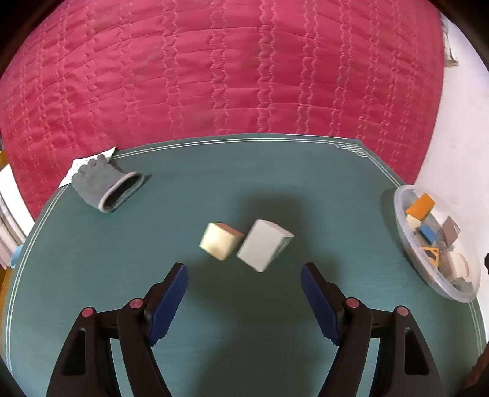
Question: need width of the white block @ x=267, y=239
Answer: 0.034 m

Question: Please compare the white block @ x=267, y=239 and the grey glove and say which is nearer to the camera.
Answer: the white block

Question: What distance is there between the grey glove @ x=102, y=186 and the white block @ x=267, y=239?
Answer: 0.267 m

